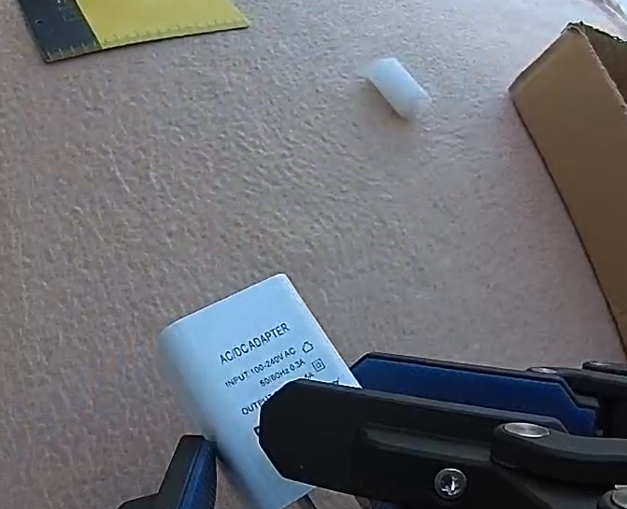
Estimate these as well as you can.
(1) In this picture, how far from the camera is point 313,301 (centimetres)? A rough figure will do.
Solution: 22 centimetres
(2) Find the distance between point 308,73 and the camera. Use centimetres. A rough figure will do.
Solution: 28 centimetres
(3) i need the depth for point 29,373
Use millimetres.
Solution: 163 millimetres
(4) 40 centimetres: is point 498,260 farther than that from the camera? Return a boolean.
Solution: false
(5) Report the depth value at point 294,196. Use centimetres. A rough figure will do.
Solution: 24 centimetres
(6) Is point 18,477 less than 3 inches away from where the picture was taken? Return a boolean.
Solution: false
